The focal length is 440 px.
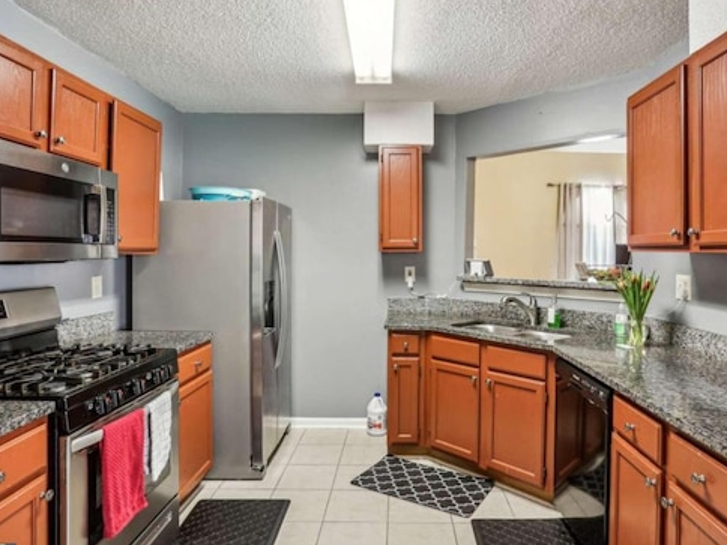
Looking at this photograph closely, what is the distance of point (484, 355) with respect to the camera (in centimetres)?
255

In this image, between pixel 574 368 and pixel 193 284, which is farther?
pixel 193 284

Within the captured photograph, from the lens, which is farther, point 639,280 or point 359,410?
point 359,410

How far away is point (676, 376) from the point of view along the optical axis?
157 cm

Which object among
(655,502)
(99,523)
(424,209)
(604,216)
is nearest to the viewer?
(655,502)

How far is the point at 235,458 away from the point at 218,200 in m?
1.59

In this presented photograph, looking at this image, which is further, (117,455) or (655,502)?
(117,455)

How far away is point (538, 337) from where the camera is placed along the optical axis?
2.67m

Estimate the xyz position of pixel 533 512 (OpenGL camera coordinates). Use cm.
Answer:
(91, -127, -230)

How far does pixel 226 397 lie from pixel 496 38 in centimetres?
253

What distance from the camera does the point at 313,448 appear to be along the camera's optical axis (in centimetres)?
318

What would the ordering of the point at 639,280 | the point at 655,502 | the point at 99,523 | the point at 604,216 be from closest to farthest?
the point at 655,502, the point at 99,523, the point at 639,280, the point at 604,216

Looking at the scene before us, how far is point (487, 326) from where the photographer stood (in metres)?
2.95

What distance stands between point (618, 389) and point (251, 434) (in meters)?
2.10

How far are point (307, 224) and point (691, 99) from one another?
262 centimetres

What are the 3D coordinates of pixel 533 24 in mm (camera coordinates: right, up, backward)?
(817, 1185, -1974)

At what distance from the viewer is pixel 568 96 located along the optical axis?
2739 mm

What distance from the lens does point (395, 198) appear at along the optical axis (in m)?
3.21

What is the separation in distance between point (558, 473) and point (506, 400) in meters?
0.43

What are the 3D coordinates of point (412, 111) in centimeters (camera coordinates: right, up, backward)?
(36, 117, -312)

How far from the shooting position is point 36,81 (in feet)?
5.91

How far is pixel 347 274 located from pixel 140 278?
4.65 ft

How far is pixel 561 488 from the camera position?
2.19 m
